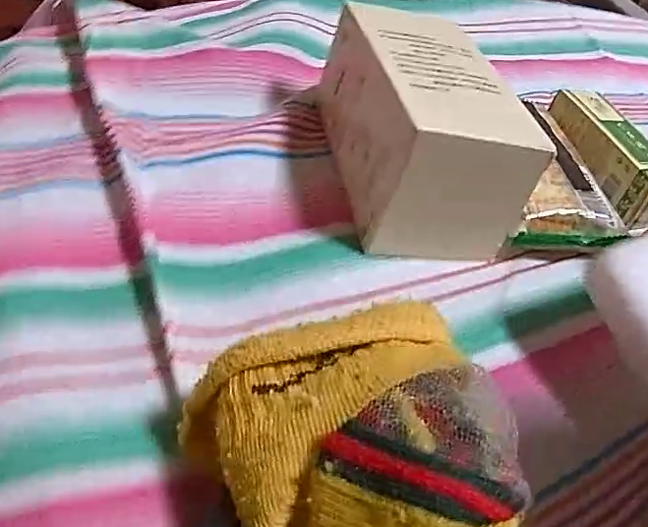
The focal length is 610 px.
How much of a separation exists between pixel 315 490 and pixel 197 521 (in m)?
0.040

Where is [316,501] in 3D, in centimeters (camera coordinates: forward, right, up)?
(9.4, -0.2, -3.9)

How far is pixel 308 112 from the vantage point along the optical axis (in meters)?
0.247

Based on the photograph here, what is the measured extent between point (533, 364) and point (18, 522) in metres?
0.148

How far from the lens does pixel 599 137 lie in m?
0.247

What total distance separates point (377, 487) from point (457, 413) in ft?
0.062

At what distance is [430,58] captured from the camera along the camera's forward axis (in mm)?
201

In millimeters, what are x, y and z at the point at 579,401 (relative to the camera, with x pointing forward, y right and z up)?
(166, 76, -40)

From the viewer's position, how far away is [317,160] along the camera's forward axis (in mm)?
226

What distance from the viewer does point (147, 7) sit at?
0.567m

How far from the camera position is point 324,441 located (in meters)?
0.099

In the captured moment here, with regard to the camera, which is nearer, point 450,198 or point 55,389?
point 55,389

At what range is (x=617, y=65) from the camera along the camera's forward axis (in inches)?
14.96

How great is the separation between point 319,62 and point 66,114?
12.1 cm

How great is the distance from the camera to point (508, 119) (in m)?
0.183

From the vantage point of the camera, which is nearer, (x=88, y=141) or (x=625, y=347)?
(x=625, y=347)

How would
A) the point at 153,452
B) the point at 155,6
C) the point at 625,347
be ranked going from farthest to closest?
the point at 155,6
the point at 625,347
the point at 153,452
